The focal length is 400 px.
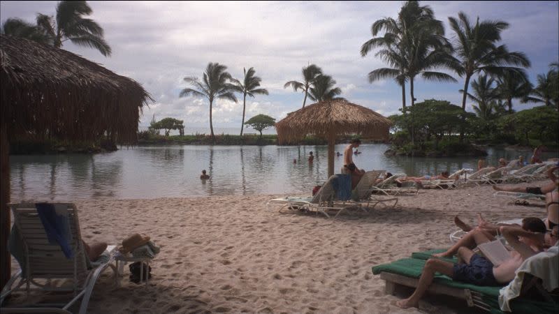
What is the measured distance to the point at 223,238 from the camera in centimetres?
531

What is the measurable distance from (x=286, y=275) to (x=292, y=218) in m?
2.95

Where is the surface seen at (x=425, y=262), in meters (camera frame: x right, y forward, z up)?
(1.31, 3.55, -0.94)

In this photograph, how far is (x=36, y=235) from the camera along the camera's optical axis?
9.04 ft

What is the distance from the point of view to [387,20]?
3016 cm

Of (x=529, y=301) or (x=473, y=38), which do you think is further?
(x=473, y=38)

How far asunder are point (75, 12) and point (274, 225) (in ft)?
75.1

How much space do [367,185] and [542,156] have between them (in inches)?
1249

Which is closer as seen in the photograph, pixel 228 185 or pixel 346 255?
pixel 346 255

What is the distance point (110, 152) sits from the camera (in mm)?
40969

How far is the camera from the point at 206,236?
542 centimetres

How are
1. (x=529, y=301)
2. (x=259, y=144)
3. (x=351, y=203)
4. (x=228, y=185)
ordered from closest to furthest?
(x=529, y=301)
(x=351, y=203)
(x=228, y=185)
(x=259, y=144)

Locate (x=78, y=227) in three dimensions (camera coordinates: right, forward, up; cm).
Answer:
(-141, 279, -49)

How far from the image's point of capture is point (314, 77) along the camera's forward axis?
1796 inches

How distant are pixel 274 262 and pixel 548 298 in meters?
2.47

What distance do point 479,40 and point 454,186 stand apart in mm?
23140

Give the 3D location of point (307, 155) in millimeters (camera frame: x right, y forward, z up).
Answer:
(2483, 35656, 94)

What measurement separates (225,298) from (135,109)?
196 centimetres

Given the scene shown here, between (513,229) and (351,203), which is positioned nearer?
(513,229)

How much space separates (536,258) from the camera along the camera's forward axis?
2471mm

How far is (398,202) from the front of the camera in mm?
8828

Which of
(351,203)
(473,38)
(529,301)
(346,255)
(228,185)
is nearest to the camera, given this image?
(529,301)

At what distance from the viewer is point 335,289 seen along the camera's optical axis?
11.5ft
